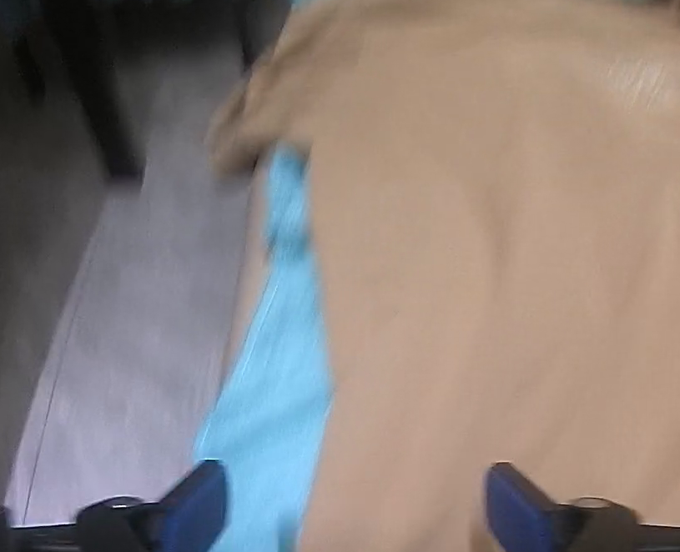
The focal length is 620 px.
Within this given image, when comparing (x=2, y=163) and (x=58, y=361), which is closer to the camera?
(x=58, y=361)

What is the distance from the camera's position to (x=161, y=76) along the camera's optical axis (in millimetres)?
1126

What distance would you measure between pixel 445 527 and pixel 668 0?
49.1 centimetres

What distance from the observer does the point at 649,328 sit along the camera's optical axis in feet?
0.89

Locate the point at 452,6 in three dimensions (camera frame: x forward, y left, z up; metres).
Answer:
(0.448, -0.085, 0.211)

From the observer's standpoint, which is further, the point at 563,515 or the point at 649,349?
the point at 649,349

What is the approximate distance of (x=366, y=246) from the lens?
0.999ft

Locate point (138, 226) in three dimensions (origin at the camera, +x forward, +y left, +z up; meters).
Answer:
(0.902, 0.302, 0.077)

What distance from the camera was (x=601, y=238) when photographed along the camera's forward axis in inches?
11.88

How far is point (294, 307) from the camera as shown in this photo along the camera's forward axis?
1.052ft

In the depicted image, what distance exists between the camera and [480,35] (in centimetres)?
42.8

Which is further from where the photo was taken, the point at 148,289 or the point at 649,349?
the point at 148,289

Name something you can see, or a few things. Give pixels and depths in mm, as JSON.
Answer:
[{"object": "tan shirt", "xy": [603, 262], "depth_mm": 292}, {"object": "bed", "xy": [261, 437], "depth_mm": 277}]

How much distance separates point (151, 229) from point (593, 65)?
680 millimetres

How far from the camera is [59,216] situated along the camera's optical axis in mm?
921

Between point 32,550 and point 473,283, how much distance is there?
0.23 metres

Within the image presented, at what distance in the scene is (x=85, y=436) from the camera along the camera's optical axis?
708 mm
